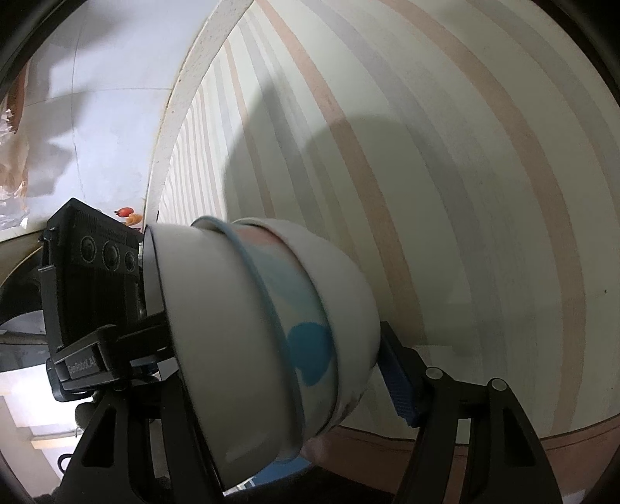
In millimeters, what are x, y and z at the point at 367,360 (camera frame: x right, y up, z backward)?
(25, -41, -94)

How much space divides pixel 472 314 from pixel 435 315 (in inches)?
0.78

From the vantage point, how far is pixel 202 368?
0.058 m

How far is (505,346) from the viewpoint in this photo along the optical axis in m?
0.078

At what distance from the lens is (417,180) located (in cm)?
10.1

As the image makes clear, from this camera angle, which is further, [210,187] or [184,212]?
[184,212]

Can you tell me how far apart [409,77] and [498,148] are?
0.057 m

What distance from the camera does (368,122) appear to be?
11.1 centimetres

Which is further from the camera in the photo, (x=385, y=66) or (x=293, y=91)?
(x=293, y=91)

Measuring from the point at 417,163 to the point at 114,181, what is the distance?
588mm

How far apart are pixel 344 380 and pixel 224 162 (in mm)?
244

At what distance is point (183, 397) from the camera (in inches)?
2.51

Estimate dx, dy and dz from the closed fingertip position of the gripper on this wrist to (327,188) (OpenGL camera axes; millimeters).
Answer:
(10, 82, -13)

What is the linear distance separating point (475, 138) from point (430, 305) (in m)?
0.081

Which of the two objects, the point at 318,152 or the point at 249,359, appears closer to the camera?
the point at 249,359

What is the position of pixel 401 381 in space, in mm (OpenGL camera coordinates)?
(36, -45, -80)

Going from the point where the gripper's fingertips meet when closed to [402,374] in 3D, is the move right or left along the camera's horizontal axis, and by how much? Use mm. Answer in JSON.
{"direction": "right", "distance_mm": 34}

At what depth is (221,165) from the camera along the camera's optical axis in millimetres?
245

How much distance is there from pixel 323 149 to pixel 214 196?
0.177 metres

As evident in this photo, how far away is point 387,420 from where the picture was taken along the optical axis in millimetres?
134

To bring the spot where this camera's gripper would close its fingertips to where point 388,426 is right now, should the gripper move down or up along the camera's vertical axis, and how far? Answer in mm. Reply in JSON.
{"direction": "down", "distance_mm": 78}

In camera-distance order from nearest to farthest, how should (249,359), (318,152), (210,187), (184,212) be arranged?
(249,359) < (318,152) < (210,187) < (184,212)

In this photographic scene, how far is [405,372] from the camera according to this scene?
8.0 cm

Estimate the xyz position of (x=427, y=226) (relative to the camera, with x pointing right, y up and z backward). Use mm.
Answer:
(55, 17, -102)

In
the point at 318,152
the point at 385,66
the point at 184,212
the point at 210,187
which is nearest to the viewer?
the point at 385,66

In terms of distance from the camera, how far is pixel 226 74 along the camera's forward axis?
0.722ft

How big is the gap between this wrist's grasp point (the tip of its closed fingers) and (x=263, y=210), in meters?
0.110
